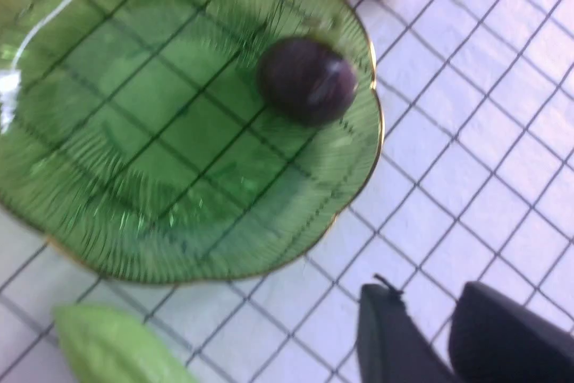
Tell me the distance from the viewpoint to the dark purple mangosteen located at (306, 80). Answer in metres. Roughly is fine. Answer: 0.30 metres
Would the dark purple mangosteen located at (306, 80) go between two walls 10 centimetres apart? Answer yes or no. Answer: Yes
